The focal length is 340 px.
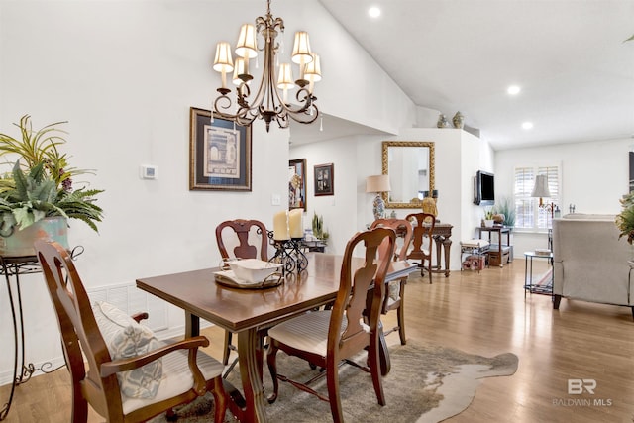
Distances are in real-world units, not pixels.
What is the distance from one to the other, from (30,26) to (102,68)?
1.42ft

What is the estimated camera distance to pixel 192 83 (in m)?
2.94

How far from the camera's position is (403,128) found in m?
5.64

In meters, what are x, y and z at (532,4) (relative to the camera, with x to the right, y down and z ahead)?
(2.28, -2.19, 3.57)

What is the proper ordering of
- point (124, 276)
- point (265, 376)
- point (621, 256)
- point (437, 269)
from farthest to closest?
point (437, 269), point (621, 256), point (124, 276), point (265, 376)

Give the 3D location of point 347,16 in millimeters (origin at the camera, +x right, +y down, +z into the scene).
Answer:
(386, -2490, 4305)

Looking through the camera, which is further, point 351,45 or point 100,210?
point 351,45

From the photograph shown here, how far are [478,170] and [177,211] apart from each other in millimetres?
5419

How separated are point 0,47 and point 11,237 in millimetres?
1314

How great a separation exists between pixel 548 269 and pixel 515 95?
9.73 feet

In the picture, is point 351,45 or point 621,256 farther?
point 351,45

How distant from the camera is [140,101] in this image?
2.64m

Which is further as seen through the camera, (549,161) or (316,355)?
(549,161)

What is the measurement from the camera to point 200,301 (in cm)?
139

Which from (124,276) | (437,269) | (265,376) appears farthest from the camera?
(437,269)

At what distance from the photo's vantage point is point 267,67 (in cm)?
230

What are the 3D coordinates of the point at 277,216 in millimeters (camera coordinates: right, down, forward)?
(-203, 26, 1751)

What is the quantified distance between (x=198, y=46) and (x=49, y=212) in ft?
6.50

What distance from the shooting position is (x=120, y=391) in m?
1.09

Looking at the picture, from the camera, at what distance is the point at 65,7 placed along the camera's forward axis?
2303 millimetres

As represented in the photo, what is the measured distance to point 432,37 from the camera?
14.3 ft

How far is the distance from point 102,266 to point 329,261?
5.46 ft

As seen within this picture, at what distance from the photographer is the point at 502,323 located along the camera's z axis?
3104 millimetres
